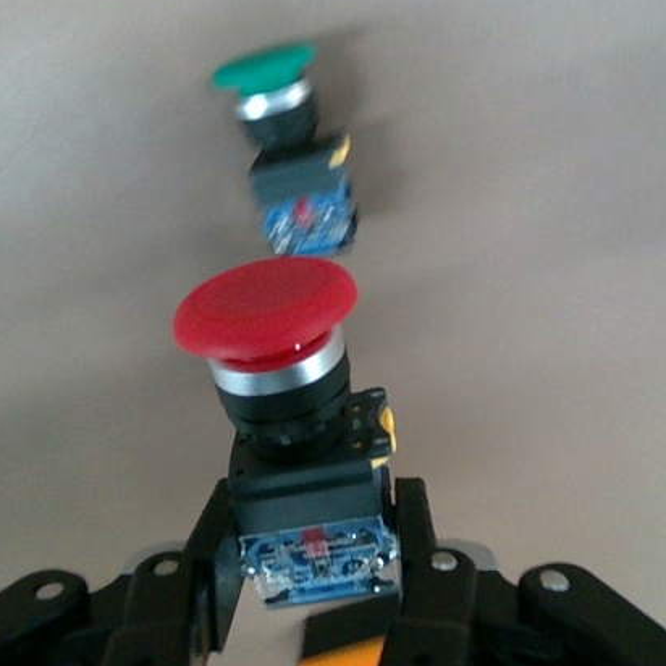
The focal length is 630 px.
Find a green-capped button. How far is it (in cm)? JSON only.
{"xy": [265, 70], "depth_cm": 22.0}
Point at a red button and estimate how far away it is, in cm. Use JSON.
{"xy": [257, 316], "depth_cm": 12.6}
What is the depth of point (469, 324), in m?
0.294
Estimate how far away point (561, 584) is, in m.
0.106
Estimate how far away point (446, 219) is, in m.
0.271
